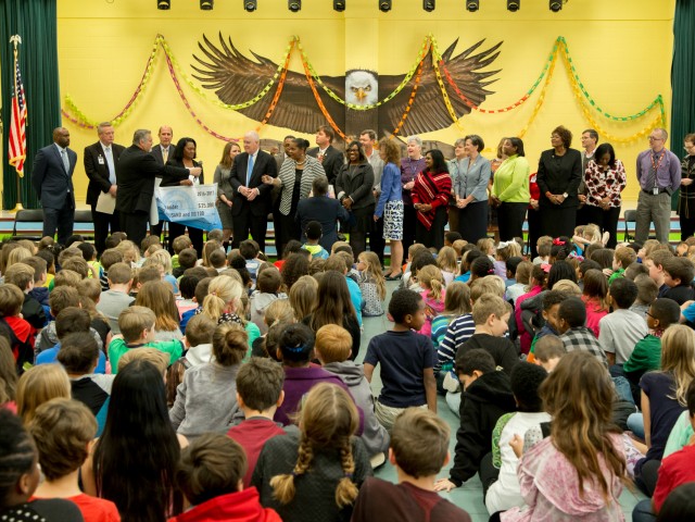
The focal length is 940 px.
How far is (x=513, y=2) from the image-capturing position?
48.7 ft

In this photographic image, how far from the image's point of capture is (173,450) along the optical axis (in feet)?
10.9

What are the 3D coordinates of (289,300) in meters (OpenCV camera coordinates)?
(-0.36, 0.25, 5.92)

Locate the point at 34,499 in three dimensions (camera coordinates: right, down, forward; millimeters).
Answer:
(-823, 626, 2487)

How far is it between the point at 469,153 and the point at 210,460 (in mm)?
8340

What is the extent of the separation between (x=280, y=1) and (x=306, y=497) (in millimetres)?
12752

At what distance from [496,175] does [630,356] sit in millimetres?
5707

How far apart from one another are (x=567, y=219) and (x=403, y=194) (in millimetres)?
1892

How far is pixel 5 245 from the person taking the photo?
7636 millimetres

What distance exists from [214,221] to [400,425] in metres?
8.01

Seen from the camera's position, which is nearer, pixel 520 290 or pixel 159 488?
pixel 159 488

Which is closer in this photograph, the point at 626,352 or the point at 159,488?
the point at 159,488

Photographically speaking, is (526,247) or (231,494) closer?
(231,494)

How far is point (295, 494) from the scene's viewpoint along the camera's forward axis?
3269 millimetres

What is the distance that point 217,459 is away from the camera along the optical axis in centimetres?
283

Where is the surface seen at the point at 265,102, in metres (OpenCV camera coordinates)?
(-1.32, -2.54, 15.17)

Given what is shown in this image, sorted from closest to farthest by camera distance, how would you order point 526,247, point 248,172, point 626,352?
point 626,352
point 248,172
point 526,247

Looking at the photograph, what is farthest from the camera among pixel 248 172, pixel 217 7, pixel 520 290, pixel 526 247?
pixel 217 7

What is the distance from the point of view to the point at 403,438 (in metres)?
3.02

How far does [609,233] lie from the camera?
1097 cm

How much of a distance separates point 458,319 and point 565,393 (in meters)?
2.24

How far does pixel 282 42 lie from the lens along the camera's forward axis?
1506 cm

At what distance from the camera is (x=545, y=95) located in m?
15.2
